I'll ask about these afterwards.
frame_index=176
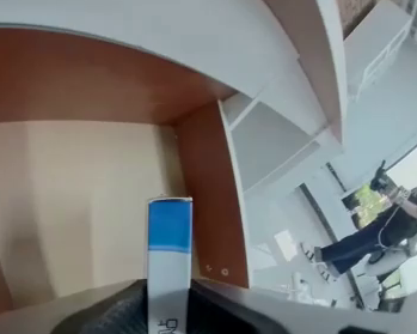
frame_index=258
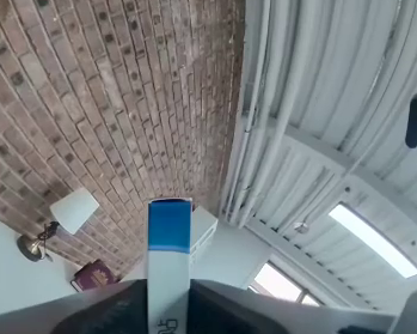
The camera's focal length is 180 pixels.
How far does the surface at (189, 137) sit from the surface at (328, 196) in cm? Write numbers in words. one hundred seventy-six centimetres
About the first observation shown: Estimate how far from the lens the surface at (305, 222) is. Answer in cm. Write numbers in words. one hundred eighty-five centimetres
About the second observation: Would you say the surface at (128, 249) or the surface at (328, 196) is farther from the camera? the surface at (328, 196)
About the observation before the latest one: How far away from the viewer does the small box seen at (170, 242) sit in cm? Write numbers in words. nine centimetres
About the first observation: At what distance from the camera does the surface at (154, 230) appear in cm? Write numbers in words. eight centimetres
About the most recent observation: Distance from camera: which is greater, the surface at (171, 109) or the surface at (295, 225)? the surface at (295, 225)
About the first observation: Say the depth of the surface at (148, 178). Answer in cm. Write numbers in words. twenty-four centimetres
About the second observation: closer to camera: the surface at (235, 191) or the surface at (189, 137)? the surface at (189, 137)
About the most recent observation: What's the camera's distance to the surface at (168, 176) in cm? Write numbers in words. one hundred twenty-eight centimetres
